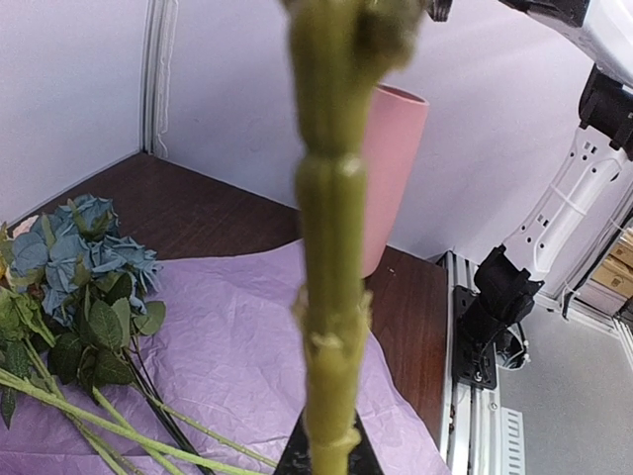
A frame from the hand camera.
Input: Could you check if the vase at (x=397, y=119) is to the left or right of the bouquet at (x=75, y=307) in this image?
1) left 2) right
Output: 2) right
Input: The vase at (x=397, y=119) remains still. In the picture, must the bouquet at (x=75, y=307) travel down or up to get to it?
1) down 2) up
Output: 2) up
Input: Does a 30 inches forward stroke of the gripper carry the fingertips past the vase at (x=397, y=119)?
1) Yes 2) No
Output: 1) Yes
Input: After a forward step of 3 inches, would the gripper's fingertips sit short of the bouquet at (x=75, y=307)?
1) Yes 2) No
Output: 1) Yes
